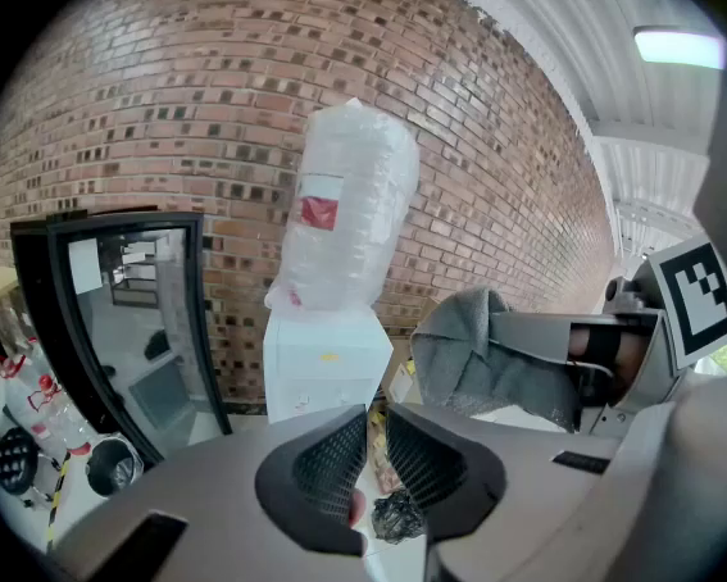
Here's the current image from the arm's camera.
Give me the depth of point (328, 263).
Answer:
The camera is 37.8 centimetres from point (328, 263).
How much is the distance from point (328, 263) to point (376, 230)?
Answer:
Looks like 11.4 centimetres.
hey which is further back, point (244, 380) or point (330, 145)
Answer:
Point (244, 380) is the more distant one.
